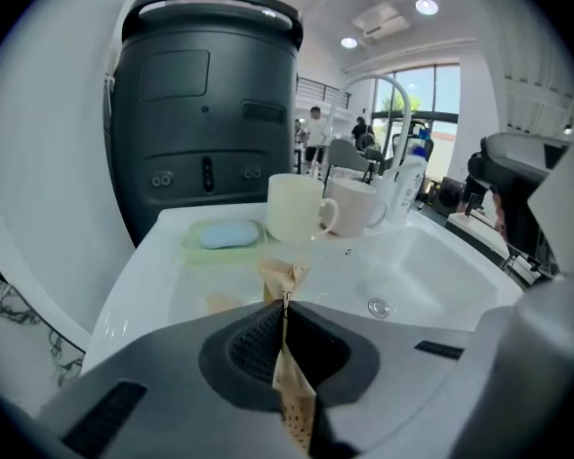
[request] How far would I have to move to get from the surface at x=344, y=238 to the surface at x=252, y=169 in a straight line (metres)?
[reply] 0.289 meters
[request] Determine the distance from the surface at x=286, y=179 to the surface at x=378, y=262. Give it in metres.
[reply] 0.317 meters
[request] Compute the depth of the surface at x=252, y=169 in camera coordinates. Give it in metres.
[reply] 0.373 meters
[request] Which is at a greater distance from the camera, the surface at x=378, y=262 or the surface at x=286, y=179?
[reply] the surface at x=378, y=262
[request] Give me the depth of the surface at x=344, y=238. Give it in metres.
[reply] 0.264 meters
[request] What's the distance from my viewpoint to the surface at x=375, y=277 (metres)?
[reply] 0.360 meters
[request] how far away is the surface at x=147, y=212 from the camera in this shot
Give it in metres.
[reply] 0.292 meters
[request] Can you estimate how far the surface at x=375, y=277 is from the surface at x=307, y=103 (metres)?
[reply] 6.353 meters
